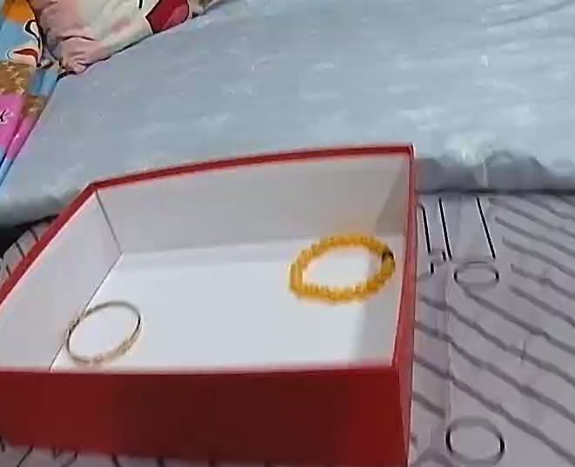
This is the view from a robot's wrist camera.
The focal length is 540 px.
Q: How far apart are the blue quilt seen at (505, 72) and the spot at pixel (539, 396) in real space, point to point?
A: approximately 39.8 cm
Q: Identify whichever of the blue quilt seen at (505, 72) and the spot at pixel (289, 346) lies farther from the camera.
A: the blue quilt seen at (505, 72)
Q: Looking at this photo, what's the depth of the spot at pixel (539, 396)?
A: approximately 22.4 cm
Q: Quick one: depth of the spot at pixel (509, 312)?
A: approximately 27.4 cm
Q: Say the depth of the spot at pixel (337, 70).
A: approximately 57.6 cm
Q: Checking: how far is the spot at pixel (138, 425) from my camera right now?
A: approximately 22.5 cm
